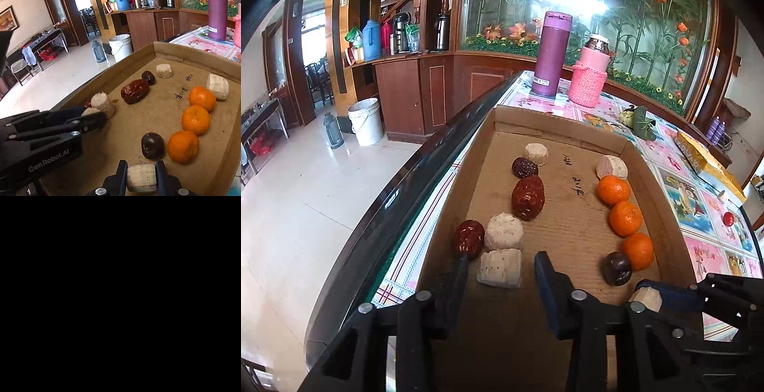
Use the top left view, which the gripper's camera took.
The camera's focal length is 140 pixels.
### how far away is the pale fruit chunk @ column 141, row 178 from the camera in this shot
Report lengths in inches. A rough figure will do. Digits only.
4

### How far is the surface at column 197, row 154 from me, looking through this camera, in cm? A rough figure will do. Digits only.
12

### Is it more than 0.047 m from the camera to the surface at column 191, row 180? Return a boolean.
True

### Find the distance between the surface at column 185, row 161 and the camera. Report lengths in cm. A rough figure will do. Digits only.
11

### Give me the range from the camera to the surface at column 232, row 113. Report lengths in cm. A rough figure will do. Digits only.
15

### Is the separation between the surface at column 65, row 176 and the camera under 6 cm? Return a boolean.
False

